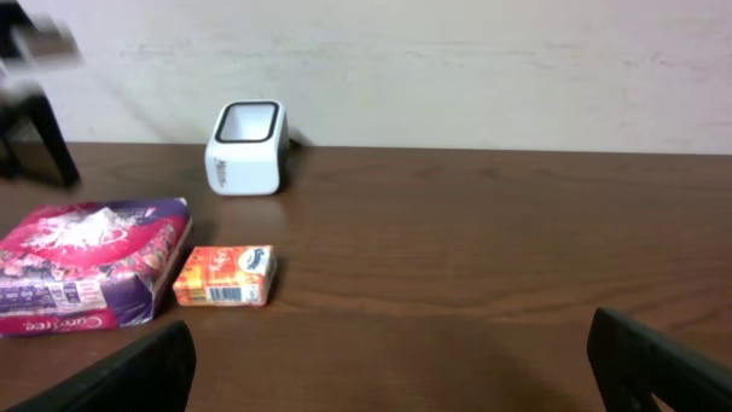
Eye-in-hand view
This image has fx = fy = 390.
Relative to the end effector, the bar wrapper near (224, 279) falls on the left.
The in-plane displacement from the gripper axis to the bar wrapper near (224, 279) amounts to 12.7 cm to the left and 11.0 cm down.
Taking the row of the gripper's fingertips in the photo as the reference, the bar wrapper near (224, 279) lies above it.
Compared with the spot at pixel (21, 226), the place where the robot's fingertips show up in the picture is lower.
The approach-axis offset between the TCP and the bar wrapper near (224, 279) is 18.6 cm.
